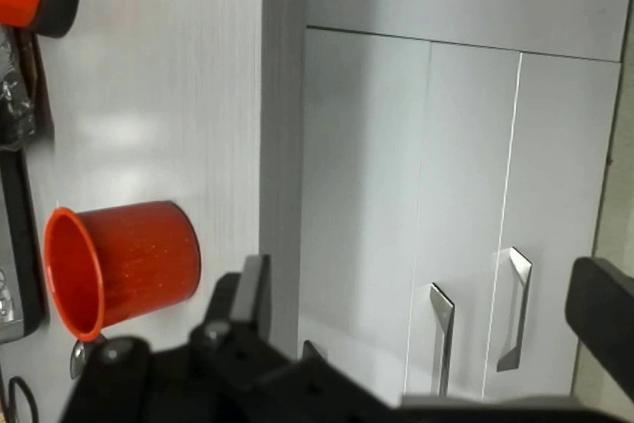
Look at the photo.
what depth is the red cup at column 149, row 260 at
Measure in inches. The red cup at column 149, row 260 lies at roughly 14.4 inches from the camera.
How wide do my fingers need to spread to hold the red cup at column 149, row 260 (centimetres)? To fit around the red cup at column 149, row 260, the fingers should spread 7.6 centimetres.
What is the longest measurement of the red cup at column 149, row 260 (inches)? The object referred to as the red cup at column 149, row 260 is roughly 4.4 inches long.
